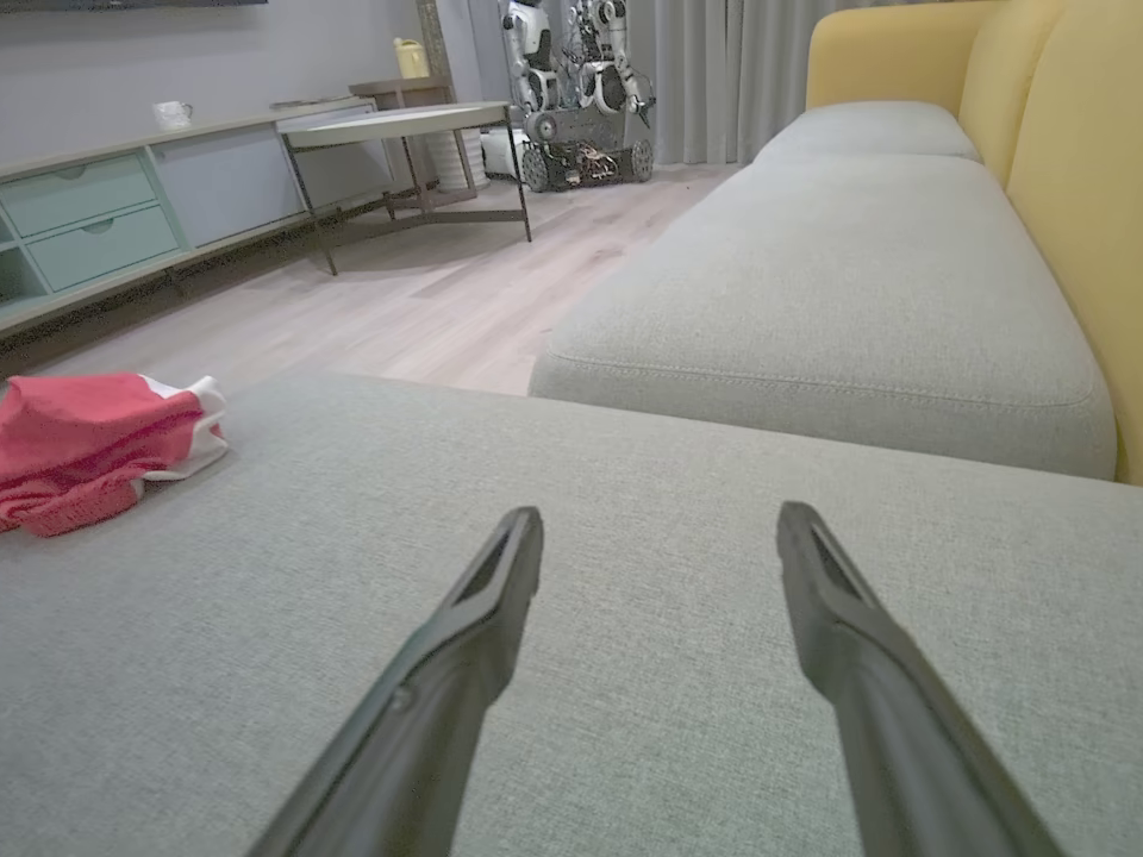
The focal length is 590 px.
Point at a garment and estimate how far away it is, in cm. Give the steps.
Pixel: (68, 452)
Edge pixels: (69, 376), (73, 530)
Size in the image = sqrt((73 - 69)**2 + (530 - 376)**2) = 154 px
Physical size ~ 9.8 cm
Distance from the camera = focal length * physical size / size in the image = 590 * 9.8 / 154 = 37.5 cm
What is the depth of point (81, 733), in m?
0.23
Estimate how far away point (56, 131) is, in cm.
170.1
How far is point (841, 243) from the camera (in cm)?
72.4
